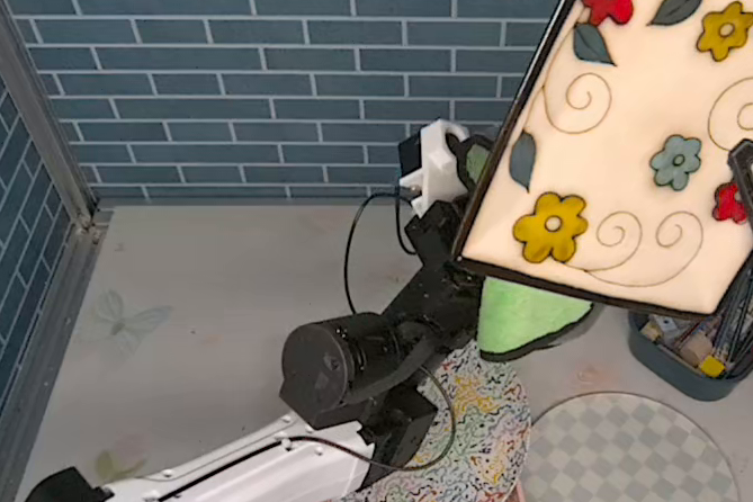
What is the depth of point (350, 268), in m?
0.620
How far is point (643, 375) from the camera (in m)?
1.040
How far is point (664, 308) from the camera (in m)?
0.550
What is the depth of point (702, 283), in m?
0.547
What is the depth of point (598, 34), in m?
0.441
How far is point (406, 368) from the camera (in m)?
0.519
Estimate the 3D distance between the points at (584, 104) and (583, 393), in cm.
62.2
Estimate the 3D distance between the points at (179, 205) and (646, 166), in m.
0.922
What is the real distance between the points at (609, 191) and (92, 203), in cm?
99.3
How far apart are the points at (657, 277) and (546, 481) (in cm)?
47.1
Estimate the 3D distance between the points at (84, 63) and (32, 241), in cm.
25.5
